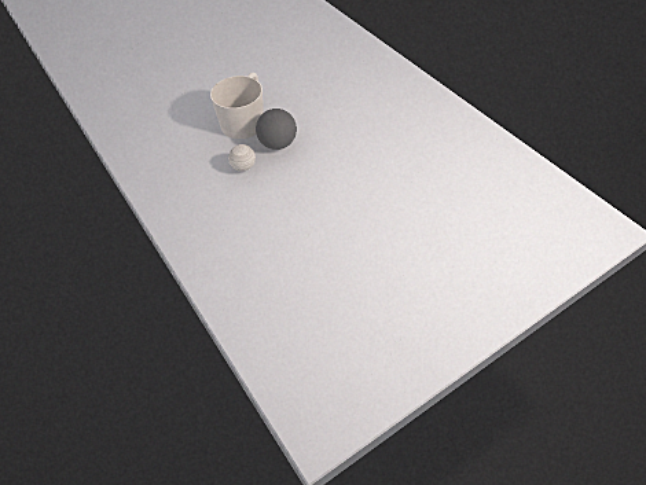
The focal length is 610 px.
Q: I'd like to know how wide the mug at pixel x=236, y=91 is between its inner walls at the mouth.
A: 8.2 centimetres.
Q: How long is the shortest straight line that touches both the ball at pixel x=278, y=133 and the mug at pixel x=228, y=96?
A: 1.0 centimetres.
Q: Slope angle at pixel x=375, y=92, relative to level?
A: 0 degrees.
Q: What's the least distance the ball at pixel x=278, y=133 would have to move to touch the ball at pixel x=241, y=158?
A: 2.1 centimetres.
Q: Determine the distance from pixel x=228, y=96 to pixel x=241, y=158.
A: 15.7 centimetres.
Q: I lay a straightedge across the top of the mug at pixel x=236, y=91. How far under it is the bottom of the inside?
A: 6.9 centimetres.
